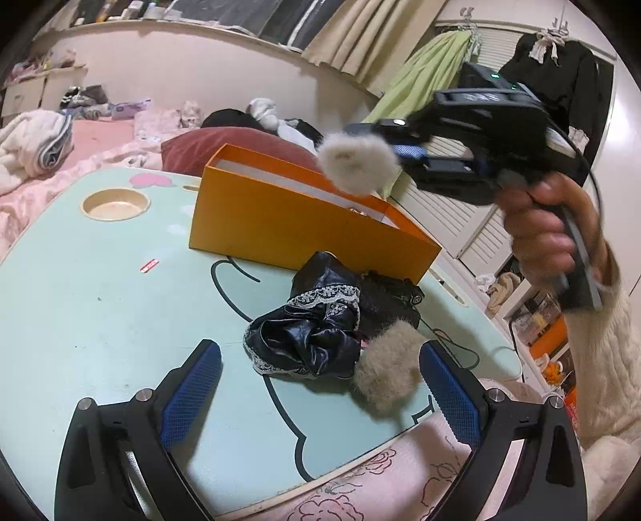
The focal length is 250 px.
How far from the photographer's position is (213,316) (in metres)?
0.140

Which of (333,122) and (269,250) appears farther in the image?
(333,122)

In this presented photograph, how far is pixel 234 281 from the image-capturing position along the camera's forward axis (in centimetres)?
17.3

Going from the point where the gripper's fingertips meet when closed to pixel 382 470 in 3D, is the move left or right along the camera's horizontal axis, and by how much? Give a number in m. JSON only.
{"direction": "right", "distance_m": 0.029}

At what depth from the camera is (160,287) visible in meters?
0.135

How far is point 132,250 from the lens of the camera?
0.145 meters

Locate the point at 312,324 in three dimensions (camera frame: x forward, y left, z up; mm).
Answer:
(123, 4, -26)

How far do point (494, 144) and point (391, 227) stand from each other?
11.1 cm

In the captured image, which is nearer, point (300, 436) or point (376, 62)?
point (300, 436)

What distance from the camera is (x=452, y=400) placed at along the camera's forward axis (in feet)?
0.239

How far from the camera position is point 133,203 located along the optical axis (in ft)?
0.640

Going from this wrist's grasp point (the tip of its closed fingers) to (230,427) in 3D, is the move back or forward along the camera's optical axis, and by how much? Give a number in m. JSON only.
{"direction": "back", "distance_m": 0.039}

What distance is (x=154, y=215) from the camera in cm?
18.8

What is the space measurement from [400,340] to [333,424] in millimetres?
60

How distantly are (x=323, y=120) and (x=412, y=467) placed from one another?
1580mm

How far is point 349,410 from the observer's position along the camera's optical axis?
12.5cm

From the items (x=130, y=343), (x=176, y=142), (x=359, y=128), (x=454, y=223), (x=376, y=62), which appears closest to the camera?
(x=130, y=343)

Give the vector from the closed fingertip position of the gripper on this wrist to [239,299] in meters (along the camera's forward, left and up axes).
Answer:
(0.030, 0.054, 0.016)

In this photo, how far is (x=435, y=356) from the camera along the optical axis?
9.3 centimetres

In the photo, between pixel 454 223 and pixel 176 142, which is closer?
pixel 176 142

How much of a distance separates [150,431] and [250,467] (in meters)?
0.054

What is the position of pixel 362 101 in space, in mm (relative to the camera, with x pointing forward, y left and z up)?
(1274, -265, 1076)

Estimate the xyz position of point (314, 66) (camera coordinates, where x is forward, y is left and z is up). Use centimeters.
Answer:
(104.6, 3.2, 117.3)

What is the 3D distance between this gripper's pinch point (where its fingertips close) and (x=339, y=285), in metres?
0.031

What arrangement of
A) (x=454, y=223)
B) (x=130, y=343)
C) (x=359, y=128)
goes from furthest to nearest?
(x=454, y=223) → (x=359, y=128) → (x=130, y=343)

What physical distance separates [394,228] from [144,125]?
1.123m

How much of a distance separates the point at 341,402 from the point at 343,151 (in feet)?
0.481
